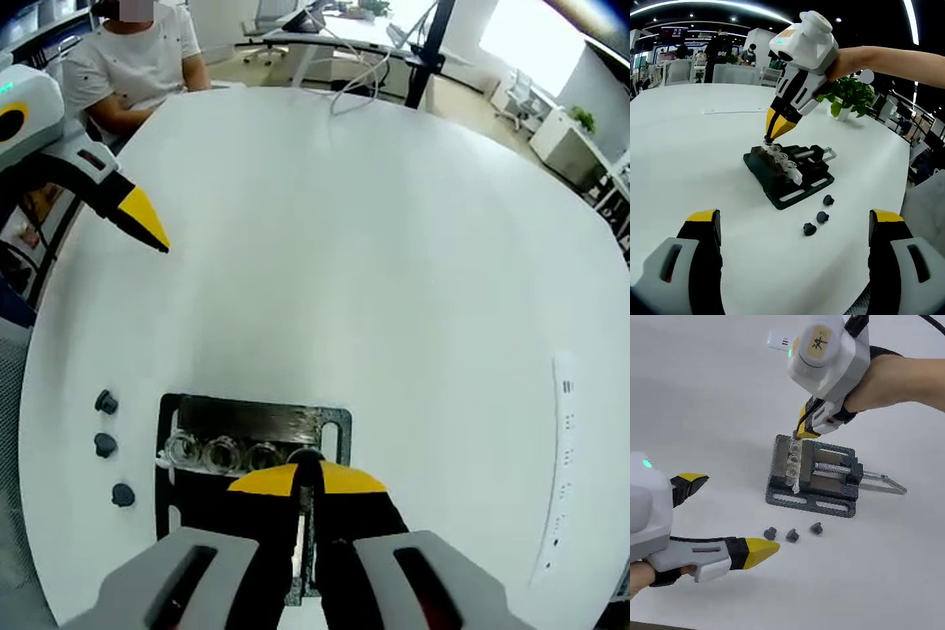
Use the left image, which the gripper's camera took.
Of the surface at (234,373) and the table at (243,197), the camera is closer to the surface at (234,373).
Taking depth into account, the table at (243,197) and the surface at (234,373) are 17.5 cm apart.
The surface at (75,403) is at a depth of 16.3 cm.
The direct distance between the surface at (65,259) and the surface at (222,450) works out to 27.7 cm.
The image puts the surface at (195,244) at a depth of 23.1 cm.
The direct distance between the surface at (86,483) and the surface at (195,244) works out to 23.7 cm.
